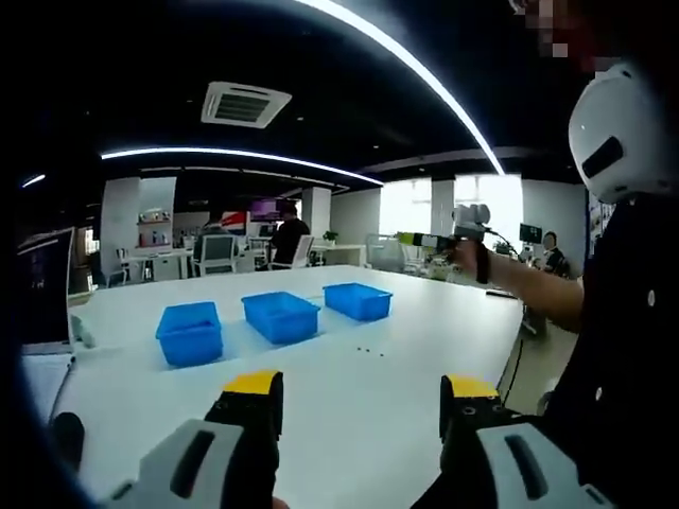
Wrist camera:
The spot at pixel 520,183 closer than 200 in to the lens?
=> Yep
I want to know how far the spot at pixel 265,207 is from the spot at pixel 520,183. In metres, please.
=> 5.038 m
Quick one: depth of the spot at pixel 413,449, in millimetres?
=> 161 mm
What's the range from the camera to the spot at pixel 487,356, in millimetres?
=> 335 mm
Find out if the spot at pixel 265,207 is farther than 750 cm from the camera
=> Nope
